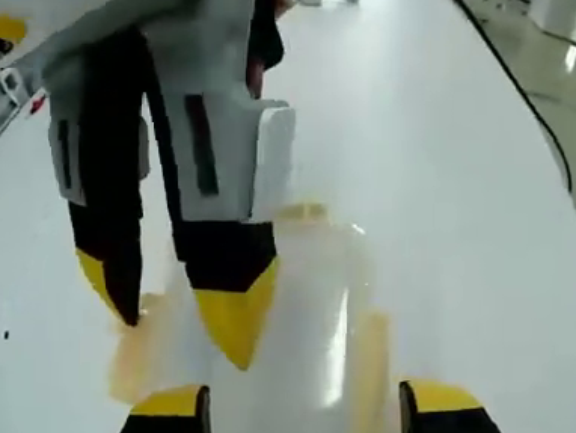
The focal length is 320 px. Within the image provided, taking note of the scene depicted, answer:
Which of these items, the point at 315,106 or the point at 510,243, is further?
the point at 315,106

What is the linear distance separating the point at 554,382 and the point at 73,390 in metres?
0.39

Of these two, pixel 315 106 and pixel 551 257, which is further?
pixel 315 106

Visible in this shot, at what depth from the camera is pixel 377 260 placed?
0.760 ft

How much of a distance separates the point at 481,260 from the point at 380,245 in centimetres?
8.3

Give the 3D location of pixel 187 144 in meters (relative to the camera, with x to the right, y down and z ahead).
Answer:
(-0.026, -0.019, 0.079)

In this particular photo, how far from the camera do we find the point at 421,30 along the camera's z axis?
459 mm

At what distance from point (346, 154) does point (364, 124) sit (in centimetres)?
5.1

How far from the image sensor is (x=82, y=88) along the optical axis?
8.6cm

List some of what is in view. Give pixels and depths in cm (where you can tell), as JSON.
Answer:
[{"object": "black cable", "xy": [511, 71]}, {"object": "clear plastic container", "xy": [306, 328]}, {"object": "white table", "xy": [450, 147], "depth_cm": 28.7}]

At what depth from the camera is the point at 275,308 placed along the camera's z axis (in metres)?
0.22

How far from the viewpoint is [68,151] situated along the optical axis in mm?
98

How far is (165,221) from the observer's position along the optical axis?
0.958ft

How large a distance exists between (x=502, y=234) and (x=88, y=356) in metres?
0.37

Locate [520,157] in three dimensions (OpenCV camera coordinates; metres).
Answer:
(0.241, -0.066, 0.266)

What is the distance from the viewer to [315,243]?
25.0 centimetres

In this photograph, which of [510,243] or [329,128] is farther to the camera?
[329,128]

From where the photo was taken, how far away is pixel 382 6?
0.56 metres
